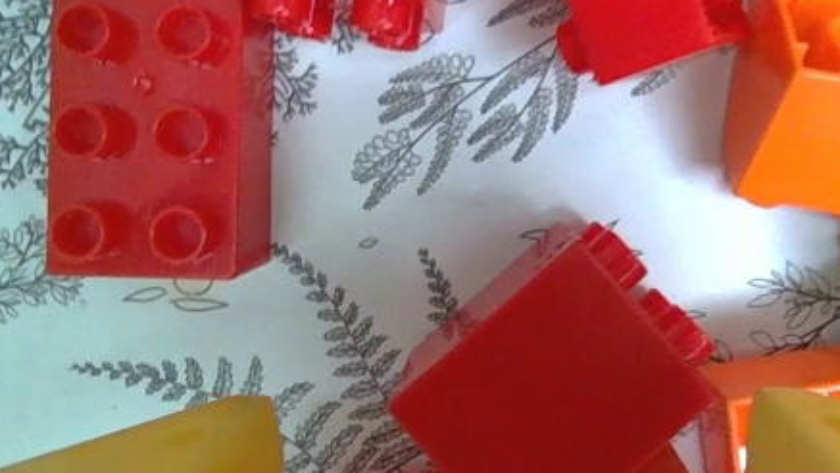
To set a block down between the tilted red brick at (552,385) and the long red brick at (148,83) in the image, which side of the long red brick at (148,83) should it go on, left or right?
Right.
Quick one, camera's view: which side of the long red brick at (148,83) is farther from the gripper, right or left?
Left.
Compared with the long red brick at (148,83), does the tilted red brick at (552,385) have more room between it and the photo's top edge?
Yes.
